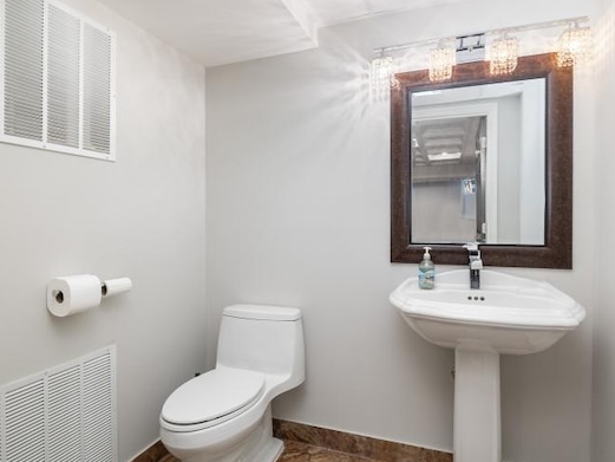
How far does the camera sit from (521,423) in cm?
152

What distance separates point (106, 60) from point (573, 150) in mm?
2031

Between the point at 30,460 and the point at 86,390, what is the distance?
26 centimetres

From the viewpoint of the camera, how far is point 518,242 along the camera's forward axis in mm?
1507

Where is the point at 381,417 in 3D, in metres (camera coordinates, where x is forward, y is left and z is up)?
(1.76, -0.38, -0.95)

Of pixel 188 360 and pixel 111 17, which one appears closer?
pixel 111 17

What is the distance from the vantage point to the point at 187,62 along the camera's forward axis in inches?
79.3

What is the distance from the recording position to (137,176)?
1.71 m

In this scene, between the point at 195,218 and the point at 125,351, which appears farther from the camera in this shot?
the point at 195,218

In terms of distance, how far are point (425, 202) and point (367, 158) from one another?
364mm

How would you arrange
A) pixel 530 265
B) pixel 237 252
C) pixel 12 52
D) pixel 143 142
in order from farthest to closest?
pixel 237 252 > pixel 143 142 > pixel 530 265 > pixel 12 52

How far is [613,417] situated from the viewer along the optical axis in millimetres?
1206

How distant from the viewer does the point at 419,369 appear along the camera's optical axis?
1.67 meters

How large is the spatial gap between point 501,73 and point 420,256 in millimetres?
896

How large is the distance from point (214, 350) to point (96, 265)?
0.92 metres

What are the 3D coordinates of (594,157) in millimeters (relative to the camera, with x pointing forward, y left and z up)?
(1384, -1198, 305)

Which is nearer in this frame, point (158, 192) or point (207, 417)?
point (207, 417)

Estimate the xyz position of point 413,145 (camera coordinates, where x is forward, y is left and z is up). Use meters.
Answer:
(1.67, -0.52, 0.42)

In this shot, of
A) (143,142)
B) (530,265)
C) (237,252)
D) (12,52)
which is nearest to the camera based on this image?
(12,52)

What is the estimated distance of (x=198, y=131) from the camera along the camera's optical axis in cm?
211

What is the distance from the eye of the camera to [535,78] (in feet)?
4.80

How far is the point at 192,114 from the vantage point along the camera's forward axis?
2.06 m

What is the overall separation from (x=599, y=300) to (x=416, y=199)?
33.5 inches
